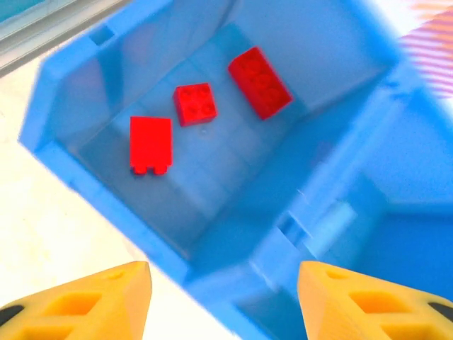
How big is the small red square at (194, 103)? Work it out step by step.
Real size ≈ 3.4 cm
Endpoints: (190, 85), (199, 123)
Apparent size = sqrt((199 - 190)^2 + (123 - 85)^2) = 39 px
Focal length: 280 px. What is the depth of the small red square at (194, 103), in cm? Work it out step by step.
Distance from the camera = focal length * real size / apparent size = 280 * 3.4 / 39 = 24.4 cm
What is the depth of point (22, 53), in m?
0.237
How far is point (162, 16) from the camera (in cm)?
16.1
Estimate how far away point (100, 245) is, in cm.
22.5
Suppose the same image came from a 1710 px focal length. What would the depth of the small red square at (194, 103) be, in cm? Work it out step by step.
Distance from the camera = focal length * real size / apparent size = 1710 * 3.4 / 39 = 149.1 cm
